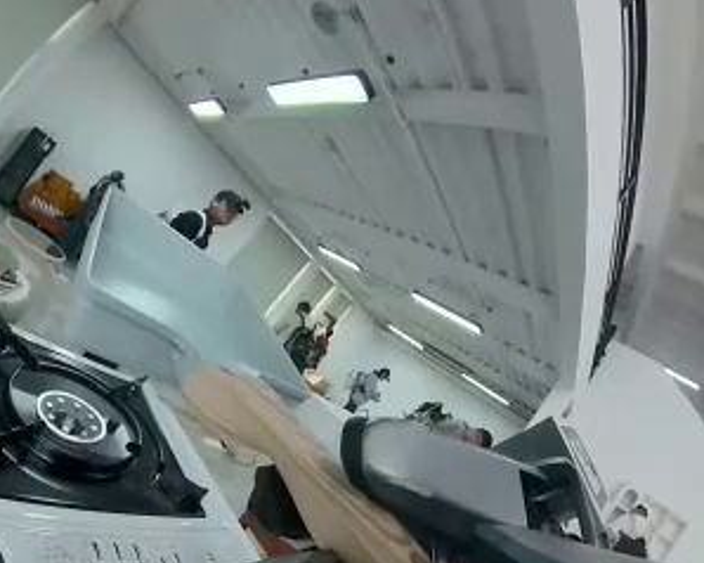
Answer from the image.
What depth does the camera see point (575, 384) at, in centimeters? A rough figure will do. Maybe 364 centimeters.
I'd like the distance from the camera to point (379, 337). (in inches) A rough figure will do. Maybe 267 inches.
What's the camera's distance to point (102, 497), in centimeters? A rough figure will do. Close to 21 centimeters.
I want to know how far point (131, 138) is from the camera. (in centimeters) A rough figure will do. Roughly 518 centimeters from the viewpoint.
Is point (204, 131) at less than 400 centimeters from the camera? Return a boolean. False
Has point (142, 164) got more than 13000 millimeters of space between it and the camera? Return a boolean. False
